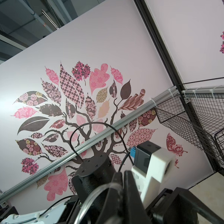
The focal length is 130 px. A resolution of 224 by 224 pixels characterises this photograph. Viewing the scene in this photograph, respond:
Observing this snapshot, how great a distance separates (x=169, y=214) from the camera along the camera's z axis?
166 millimetres

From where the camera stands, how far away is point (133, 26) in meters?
0.569

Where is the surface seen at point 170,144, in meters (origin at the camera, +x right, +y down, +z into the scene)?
(0.314, 0.159, 0.643)

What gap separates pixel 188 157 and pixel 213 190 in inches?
6.29

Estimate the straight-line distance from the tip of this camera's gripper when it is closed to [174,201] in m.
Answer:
0.138

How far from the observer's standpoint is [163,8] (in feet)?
1.450

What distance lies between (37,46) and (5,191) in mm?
668

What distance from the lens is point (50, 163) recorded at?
26.44 inches

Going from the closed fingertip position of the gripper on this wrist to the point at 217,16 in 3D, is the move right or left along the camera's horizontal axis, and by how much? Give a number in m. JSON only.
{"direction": "right", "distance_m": 0.254}

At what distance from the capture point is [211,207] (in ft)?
1.601

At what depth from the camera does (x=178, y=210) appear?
180 millimetres

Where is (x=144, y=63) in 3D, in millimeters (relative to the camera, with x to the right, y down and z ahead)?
(161, -218, 590)

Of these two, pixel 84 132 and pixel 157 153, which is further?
pixel 84 132

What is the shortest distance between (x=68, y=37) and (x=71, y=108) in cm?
30.4

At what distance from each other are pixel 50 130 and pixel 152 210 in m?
0.594

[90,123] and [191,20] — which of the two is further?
[90,123]

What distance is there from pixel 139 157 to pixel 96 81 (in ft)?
1.613

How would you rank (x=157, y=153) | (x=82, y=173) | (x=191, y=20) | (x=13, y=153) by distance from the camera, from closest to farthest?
(x=157, y=153) → (x=82, y=173) → (x=191, y=20) → (x=13, y=153)

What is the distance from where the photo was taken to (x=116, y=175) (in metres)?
0.093

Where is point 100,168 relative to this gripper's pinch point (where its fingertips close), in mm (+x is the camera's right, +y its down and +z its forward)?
(-27, 42, 122)

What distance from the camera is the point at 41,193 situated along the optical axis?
69.6cm

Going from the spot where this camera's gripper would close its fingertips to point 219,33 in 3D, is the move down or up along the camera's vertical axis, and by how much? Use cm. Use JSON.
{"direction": "up", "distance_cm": 23.9}

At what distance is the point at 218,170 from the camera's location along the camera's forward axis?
0.613 metres

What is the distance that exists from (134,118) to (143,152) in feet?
1.433

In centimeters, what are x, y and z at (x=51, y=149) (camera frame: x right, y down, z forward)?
(-29.5, 17.0, 66.2)

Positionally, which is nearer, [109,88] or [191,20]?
[191,20]

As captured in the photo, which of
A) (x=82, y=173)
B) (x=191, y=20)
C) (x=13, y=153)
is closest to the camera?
(x=82, y=173)
